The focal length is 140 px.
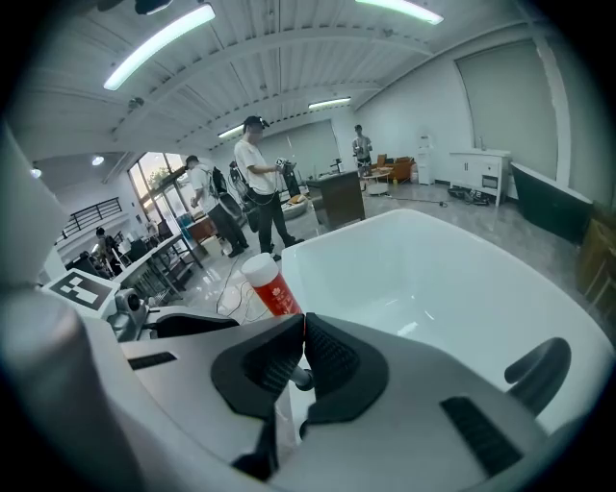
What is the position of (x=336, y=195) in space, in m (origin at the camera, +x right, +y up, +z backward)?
(0.308, 0.512, -1.547)

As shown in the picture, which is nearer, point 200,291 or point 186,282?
point 200,291

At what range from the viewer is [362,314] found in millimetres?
741

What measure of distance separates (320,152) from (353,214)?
442.5 centimetres

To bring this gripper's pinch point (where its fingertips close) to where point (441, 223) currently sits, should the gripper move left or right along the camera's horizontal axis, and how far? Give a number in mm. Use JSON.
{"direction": "right", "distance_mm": 615}

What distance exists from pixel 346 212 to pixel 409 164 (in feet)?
10.224

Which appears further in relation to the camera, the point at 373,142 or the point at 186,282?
the point at 373,142

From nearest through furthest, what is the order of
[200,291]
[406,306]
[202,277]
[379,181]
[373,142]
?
[406,306]
[200,291]
[202,277]
[379,181]
[373,142]

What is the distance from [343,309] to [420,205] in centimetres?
228.2

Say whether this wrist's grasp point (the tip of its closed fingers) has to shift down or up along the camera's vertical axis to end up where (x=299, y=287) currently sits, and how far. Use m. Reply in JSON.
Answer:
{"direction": "down", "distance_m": 0.096}

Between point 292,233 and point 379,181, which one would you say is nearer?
point 292,233

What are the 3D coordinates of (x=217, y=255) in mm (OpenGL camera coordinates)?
(-1796, -265, -2565)

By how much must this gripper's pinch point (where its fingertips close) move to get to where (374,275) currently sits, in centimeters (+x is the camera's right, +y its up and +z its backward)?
(37.7, -13.5, -65.0)

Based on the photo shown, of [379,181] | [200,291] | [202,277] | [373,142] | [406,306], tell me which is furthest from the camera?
[373,142]

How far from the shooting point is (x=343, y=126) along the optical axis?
4.444 m

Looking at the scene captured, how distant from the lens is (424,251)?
0.619 meters

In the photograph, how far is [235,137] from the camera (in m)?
4.057

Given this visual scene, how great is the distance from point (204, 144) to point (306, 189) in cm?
383.2

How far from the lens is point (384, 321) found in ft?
2.175

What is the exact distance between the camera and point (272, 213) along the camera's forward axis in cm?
171.2

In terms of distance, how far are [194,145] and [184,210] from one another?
3010mm

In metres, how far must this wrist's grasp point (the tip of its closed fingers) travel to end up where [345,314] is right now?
0.792

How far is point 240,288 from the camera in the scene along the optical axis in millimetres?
1509

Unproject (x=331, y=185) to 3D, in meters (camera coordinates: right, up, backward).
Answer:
(0.248, 0.604, -1.497)

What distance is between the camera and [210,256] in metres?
2.776

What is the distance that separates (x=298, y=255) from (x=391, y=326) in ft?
1.995

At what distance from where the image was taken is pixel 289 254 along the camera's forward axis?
0.673 metres
